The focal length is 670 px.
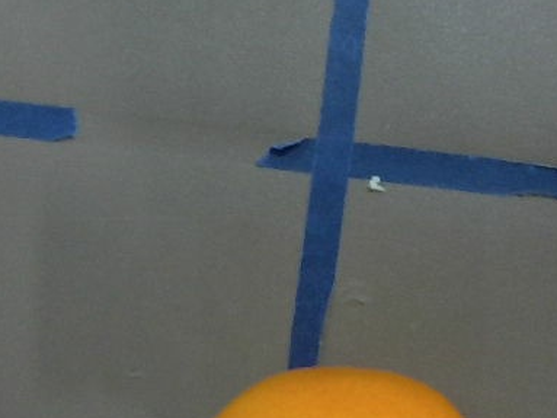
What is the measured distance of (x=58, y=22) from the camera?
0.193 meters

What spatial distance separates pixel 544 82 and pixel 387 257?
0.064 m

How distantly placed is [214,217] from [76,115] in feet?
0.160

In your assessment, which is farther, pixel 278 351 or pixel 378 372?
pixel 278 351

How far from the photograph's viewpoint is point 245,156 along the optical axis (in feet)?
0.610

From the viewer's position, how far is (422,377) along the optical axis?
180 millimetres

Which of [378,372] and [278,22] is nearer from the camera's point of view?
[378,372]

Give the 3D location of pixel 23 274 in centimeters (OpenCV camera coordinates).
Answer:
(-7.0, 1.8, 19.4)

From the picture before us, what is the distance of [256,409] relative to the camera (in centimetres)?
14.7

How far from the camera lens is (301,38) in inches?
7.25

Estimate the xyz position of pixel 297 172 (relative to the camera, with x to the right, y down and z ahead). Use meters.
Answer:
(0.005, -0.010, 0.184)

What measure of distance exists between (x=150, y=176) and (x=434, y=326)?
0.286 ft

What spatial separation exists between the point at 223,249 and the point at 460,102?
7.6 centimetres

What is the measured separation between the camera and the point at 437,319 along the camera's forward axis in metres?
0.180

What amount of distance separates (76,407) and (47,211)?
0.054 metres

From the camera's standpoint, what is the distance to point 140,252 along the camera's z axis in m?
0.190

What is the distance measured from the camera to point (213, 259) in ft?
0.614

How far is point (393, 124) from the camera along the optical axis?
181 mm

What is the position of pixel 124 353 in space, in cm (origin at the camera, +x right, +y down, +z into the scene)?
(-4.2, 3.9, 19.0)

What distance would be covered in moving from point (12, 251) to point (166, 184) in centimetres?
4.7
